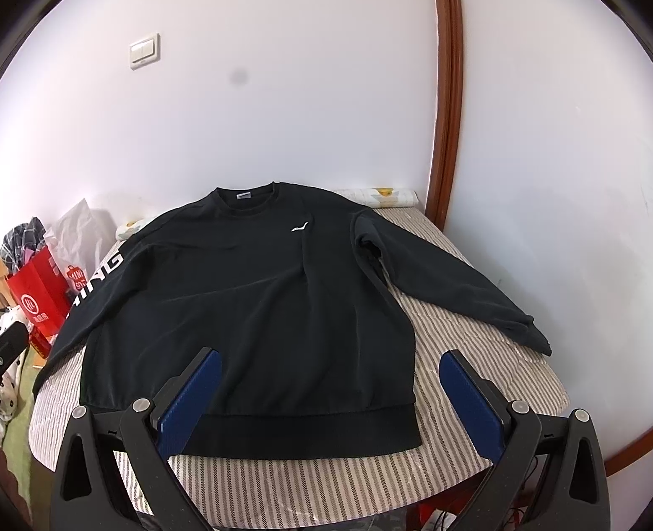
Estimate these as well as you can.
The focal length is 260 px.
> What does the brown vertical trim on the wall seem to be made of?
It seems to be made of wood.
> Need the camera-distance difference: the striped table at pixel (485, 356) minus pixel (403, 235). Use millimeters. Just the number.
-261
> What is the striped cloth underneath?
The black sweatshirt
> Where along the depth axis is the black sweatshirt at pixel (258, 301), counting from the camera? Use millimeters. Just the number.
376
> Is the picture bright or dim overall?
Bright
